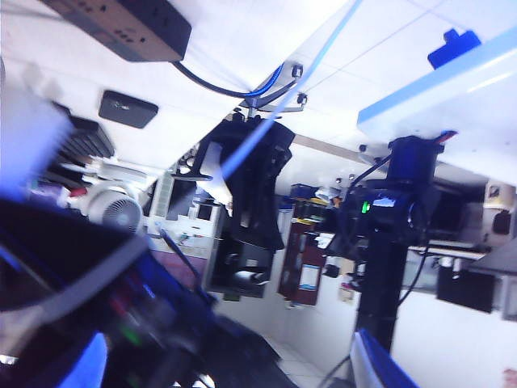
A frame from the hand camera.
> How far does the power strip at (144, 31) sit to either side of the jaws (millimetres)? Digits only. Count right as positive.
-91
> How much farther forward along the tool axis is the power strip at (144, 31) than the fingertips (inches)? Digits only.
9.9
